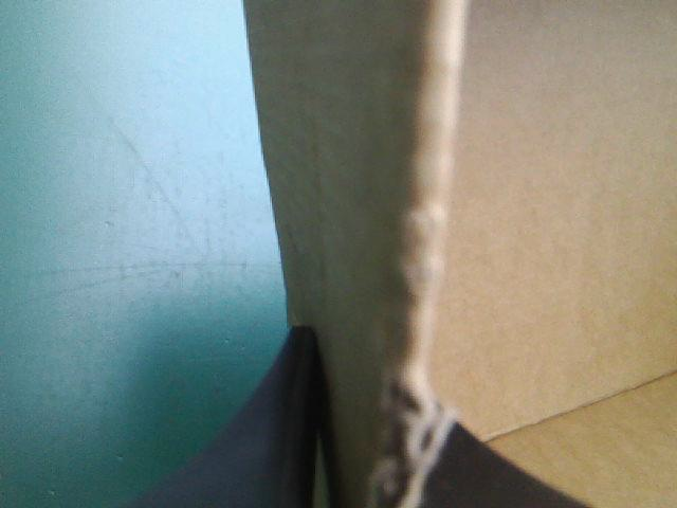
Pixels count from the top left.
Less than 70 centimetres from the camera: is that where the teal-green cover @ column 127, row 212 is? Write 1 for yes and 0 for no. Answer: 1
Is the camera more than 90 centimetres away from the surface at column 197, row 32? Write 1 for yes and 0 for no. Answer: 0
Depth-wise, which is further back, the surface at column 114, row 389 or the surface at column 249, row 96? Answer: the surface at column 249, row 96
